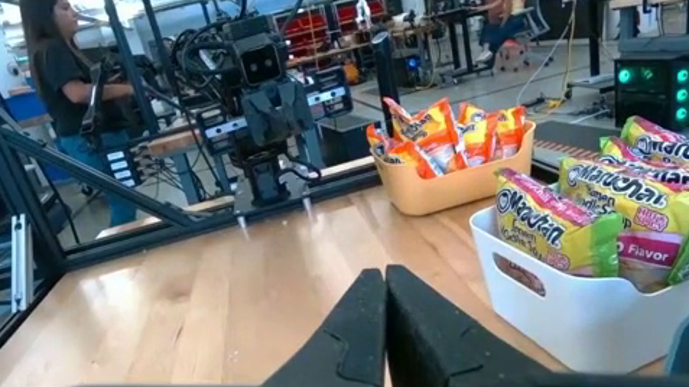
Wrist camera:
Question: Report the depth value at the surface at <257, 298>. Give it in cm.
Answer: 50.6

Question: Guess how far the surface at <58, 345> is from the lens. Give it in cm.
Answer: 49.5

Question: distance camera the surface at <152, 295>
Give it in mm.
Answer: 567

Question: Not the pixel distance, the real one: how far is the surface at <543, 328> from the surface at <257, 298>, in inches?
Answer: 11.5

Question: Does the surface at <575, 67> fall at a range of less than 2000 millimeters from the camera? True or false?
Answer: False

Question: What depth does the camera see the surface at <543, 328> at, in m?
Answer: 0.332

